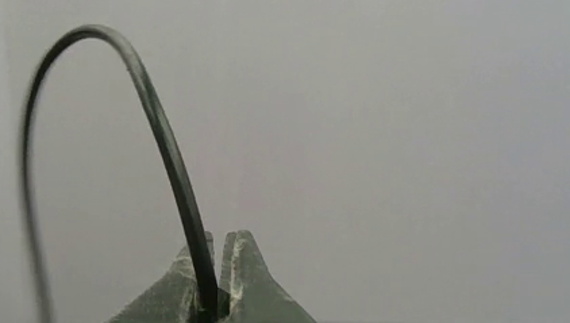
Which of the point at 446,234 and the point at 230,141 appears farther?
the point at 230,141

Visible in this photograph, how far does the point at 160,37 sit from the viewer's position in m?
0.711

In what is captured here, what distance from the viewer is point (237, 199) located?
0.710m

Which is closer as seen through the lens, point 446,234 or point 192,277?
point 192,277

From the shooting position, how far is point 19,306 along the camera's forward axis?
100.8 cm

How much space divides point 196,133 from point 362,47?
0.798 ft

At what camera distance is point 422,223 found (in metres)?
0.593

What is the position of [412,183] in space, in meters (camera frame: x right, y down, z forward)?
(0.125, 0.022, 0.587)

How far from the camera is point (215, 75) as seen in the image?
68.3cm

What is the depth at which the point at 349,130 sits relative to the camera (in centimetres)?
60.9

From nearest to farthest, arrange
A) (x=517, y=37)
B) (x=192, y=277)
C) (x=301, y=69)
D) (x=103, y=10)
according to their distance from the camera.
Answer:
(x=192, y=277) → (x=517, y=37) → (x=301, y=69) → (x=103, y=10)

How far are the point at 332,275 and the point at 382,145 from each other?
0.166m

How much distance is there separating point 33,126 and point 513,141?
0.694 meters

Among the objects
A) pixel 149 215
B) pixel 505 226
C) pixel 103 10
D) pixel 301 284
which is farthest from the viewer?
pixel 149 215

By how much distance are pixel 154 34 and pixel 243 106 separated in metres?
0.152

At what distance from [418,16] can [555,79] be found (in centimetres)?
13.0

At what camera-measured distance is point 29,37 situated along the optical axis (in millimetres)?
839

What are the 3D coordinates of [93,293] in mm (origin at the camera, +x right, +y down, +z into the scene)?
(-304, 210, 908)

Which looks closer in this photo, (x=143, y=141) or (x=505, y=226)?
(x=505, y=226)

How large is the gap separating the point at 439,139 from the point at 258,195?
0.228 metres

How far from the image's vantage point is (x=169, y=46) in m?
0.708

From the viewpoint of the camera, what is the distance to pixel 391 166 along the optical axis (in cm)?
59.5

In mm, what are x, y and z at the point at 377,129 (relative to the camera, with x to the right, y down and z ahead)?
(91, -32, 592)
